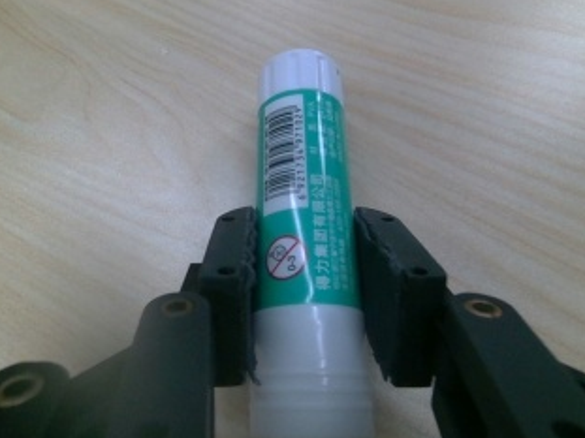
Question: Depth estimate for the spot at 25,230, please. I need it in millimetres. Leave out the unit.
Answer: 117

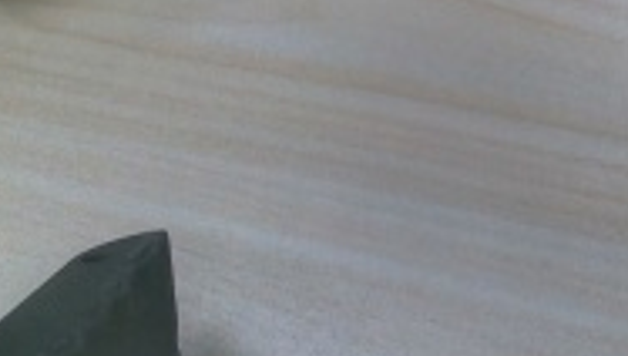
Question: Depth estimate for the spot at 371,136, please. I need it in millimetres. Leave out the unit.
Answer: 126

